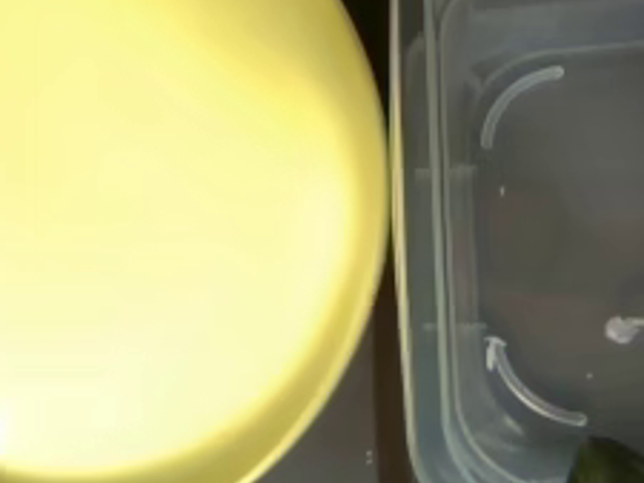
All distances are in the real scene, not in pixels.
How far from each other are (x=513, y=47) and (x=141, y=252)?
0.412 ft

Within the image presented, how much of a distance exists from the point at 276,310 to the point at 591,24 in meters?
0.120

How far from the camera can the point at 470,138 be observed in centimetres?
29.0

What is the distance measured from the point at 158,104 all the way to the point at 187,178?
2.5 cm

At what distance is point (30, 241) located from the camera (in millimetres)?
297

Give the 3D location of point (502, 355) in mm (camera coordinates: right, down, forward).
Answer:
(48, 32, 284)

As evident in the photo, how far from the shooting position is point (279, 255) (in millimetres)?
274

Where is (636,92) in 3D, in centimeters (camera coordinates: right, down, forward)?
(8.5, -4.3, 28.7)

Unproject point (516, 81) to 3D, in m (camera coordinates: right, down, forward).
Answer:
(0.055, -0.047, 0.290)

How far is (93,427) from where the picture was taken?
0.288 metres

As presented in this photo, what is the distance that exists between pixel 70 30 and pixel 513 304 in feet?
0.513

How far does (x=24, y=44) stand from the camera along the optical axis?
28.9cm

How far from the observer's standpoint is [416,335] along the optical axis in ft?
0.627

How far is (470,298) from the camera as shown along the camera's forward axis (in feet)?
0.930

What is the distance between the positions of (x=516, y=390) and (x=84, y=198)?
0.140 m

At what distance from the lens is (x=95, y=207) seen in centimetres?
29.3

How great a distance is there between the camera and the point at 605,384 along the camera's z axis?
0.280 meters
